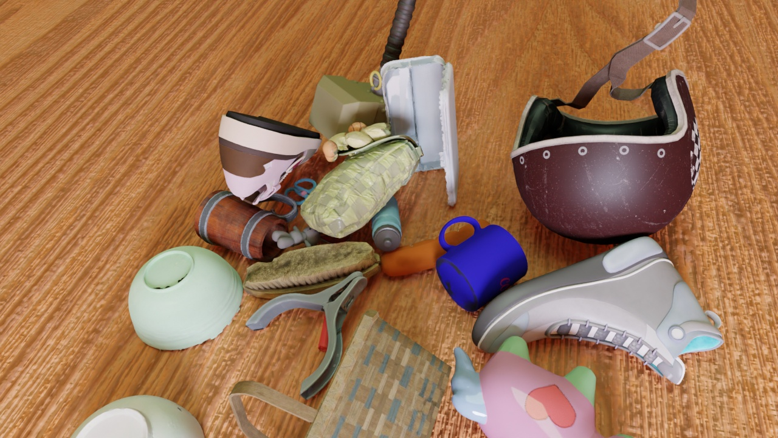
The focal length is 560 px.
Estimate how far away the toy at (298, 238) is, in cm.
79.2
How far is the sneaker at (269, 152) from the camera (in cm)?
83.5
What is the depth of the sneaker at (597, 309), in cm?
62.6
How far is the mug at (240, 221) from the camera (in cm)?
81.2
